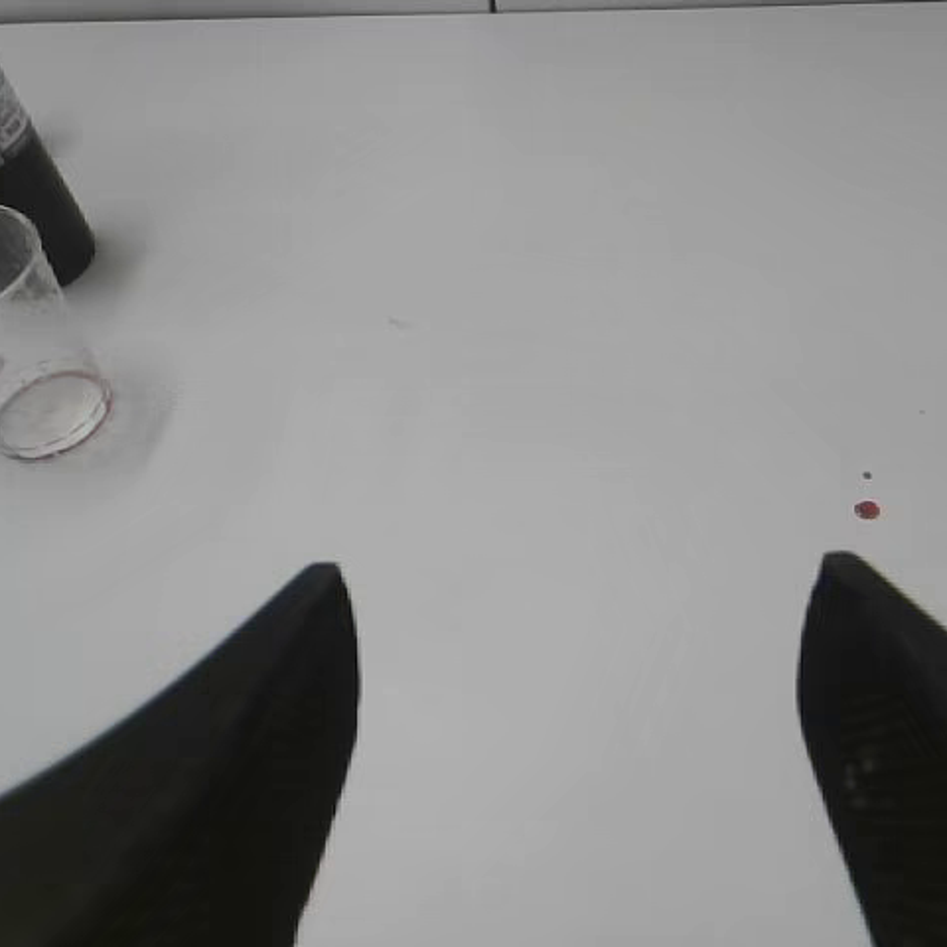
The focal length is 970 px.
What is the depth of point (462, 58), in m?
0.605
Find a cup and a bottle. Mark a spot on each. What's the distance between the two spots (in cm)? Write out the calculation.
Cup: at (32, 393), depth ≈ 39.5 cm
Bottle: at (6, 168), depth ≈ 43.3 cm
Gap in the image plane ≈ 10.7 cm
Depth gap = 43.3 − 39.5 = 3.8 cm
Straight-line distance = √(gap in the image plane² + depth gap²) = √(10.7² + 3.8²) = 11.4 cm
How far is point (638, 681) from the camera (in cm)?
34.9
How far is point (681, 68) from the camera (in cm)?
58.8
